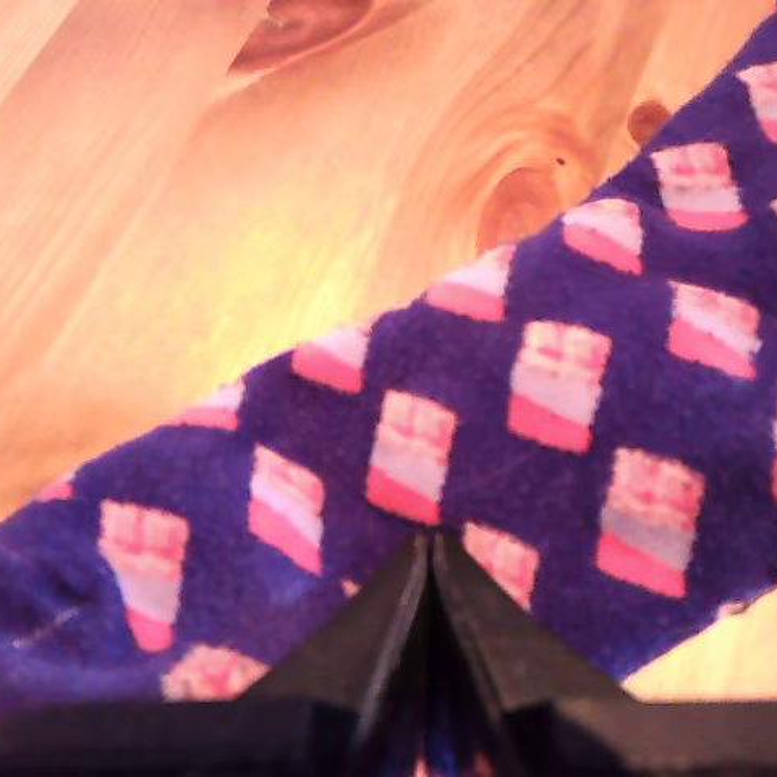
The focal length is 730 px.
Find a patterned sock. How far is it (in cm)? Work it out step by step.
Pixel: (649, 405)
Edges: (401, 309), (637, 667)
Span in the image = sqrt((637 - 401)^2 + (667 - 309)^2) = 429 px
Actual span ≈ 7.3 cm
Depth = focal length * actual span / span in the image = 730 * 7.3 / 429 = 12.4 cm
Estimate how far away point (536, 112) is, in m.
0.171
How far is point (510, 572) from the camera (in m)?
0.122
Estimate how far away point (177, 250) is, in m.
0.162
